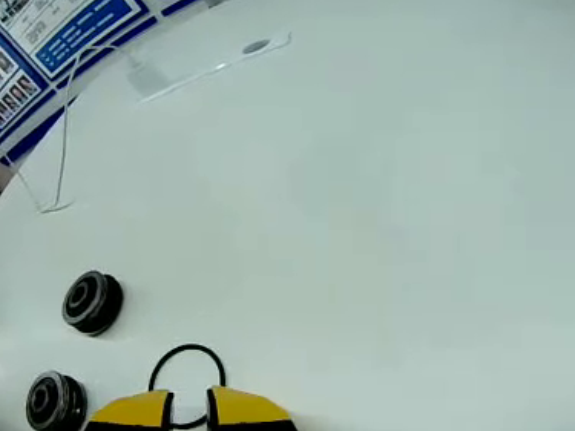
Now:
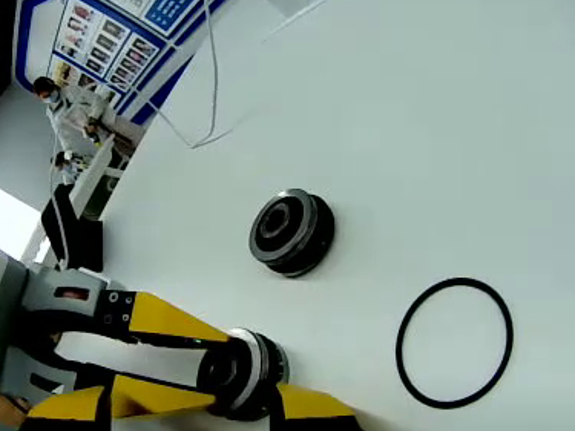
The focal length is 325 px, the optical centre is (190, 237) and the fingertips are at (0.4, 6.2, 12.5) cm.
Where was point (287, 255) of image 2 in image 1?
[84, 320]
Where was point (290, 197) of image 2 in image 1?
[91, 276]
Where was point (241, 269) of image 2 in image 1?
[56, 327]
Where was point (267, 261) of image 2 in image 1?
[71, 323]
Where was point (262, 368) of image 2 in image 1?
[64, 400]
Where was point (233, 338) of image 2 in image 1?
[47, 377]
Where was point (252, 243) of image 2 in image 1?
[64, 308]
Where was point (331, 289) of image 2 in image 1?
[114, 346]
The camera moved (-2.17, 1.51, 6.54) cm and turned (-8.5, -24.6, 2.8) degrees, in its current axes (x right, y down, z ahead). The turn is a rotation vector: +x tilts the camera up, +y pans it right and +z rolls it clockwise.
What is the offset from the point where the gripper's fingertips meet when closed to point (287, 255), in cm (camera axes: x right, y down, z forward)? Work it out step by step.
In image 1: (84, 320)
Lens distortion: too large to triangulate
Depth ≈ 14.2 cm
Right of the camera ≈ 4.4 cm
Down from the camera ≈ 0.8 cm
Offset = (right, down, depth) − fingertips = (4.4, 0.8, 14.2) − (0.4, 6.2, 12.5) = (4.0, -5.4, 1.7) cm
Between the fingers? no
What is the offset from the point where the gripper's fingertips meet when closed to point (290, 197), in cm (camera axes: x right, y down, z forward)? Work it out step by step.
In image 1: (91, 276)
Lens distortion: too large to triangulate
Depth ≈ 15.6 cm
Right of the camera ≈ 5.0 cm
Down from the camera ≈ -2.0 cm
Offset = (right, down, depth) − fingertips = (5.0, -2.0, 15.6) − (0.4, 6.2, 12.5) = (4.6, -8.2, 3.1) cm
Between the fingers? no
